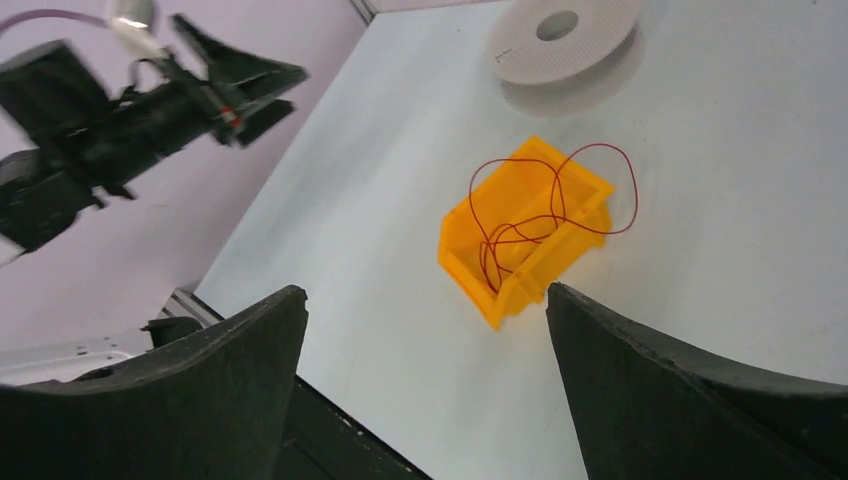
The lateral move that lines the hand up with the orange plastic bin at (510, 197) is 10 cm right.
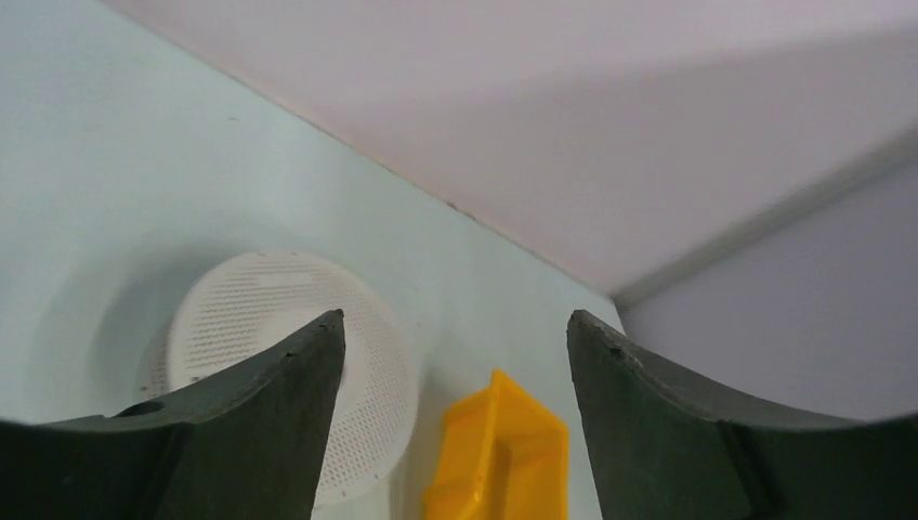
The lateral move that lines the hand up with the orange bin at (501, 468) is 5 cm right.
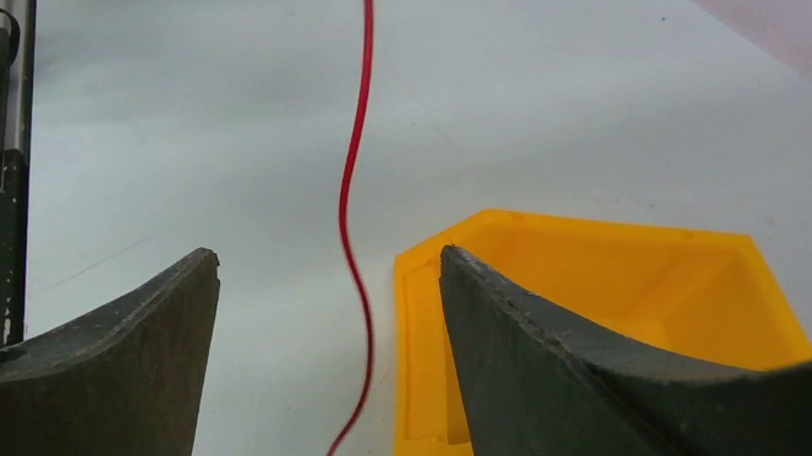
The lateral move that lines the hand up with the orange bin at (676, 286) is 19 cm right.
